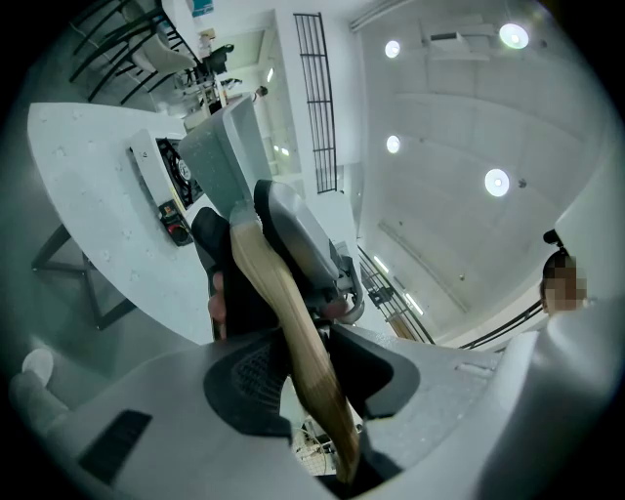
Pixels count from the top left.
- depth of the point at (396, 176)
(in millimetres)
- Roughly 4192 millimetres
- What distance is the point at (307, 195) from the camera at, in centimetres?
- Roughly 502.5 centimetres
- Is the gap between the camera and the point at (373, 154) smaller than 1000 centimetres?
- Yes
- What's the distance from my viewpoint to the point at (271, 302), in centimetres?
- Roughly 9.2 centimetres
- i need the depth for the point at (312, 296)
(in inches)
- Roughly 4.6 inches
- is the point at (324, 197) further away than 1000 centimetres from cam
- No
